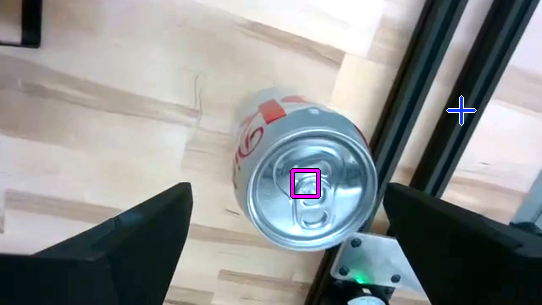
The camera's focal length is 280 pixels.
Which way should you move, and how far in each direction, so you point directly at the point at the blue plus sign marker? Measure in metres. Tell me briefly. It needs 0.148 m to the right and 0.007 m up.
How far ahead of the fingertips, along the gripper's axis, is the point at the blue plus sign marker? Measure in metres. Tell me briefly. 0.128 m ahead.
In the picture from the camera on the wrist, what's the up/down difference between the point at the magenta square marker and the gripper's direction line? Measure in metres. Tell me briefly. Should be 0.003 m up.
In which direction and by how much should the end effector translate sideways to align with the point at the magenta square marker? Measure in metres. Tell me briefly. Probably 0.004 m to the right.
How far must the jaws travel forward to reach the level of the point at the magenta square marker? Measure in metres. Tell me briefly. 0.007 m or so.
